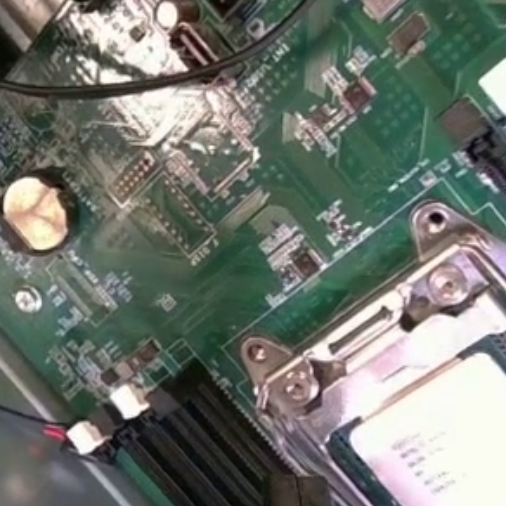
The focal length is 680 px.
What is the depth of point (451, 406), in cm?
16.1
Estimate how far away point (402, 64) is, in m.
0.145
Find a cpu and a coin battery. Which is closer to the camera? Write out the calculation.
Cpu: at (480, 439), depth ≈ 16.1 cm
Coin battery: at (37, 210), depth ≈ 18.2 cm
Compare the depths: 16.1 < 18.2
Answer: cpu
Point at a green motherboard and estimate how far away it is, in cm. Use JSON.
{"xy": [212, 148], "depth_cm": 16.6}
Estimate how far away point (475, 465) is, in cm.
16.4
